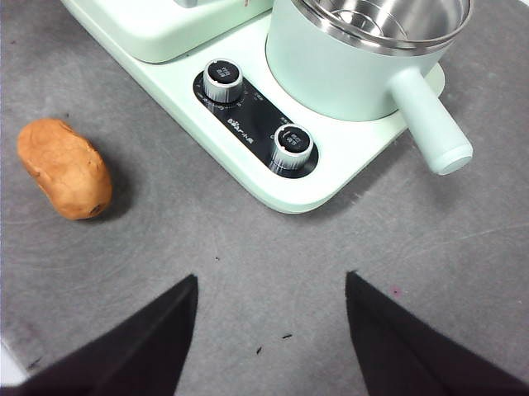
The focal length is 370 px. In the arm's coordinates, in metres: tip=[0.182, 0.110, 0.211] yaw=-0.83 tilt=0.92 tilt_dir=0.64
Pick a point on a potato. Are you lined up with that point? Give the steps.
Potato: pixel (59, 158)
Where the gripper would land if it went straight down: (234, 364)
Error right in the image: about -0.145 m
Error up in the image: about 0.134 m
Image right, in the arm's axes = (cos(yaw), sin(yaw)) = (cos(-0.83), sin(-0.83)) = (0.675, -0.738)
Image up, in the arm's axes = (-sin(yaw), cos(yaw)) = (0.738, 0.675)
Move = error right * image right + error up * image up = -0.145 * (0.675, -0.738) + 0.134 * (0.738, 0.675) = (0.001, 0.197) m
Target = tip + move = (0.182, 0.110) + (0.001, 0.197) = (0.183, 0.307) m
Distance to move = sqrt(0.001^2 + 0.197^2) = 0.197 m
Lined up (within 0.02 m)? 0.197 >= 0.02, so no
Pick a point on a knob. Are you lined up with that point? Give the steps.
Knob: pixel (223, 74)
Where the gripper would land if it went straight down: (234, 364)
Error right in the image: about -0.028 m
Error up in the image: about 0.213 m
Image right, in the arm's axes = (cos(yaw), sin(yaw)) = (cos(-0.83), sin(-0.83)) = (0.675, -0.738)
Image up, in the arm's axes = (-sin(yaw), cos(yaw)) = (0.738, 0.675)
Move = error right * image right + error up * image up = -0.028 * (0.675, -0.738) + 0.213 * (0.738, 0.675) = (0.138, 0.164) m
Target = tip + move = (0.182, 0.110) + (0.138, 0.164) = (0.320, 0.274) m
Distance to move = sqrt(0.138^2 + 0.164^2) = 0.214 m
Lined up (within 0.02 m)? 0.214 >= 0.02, so no
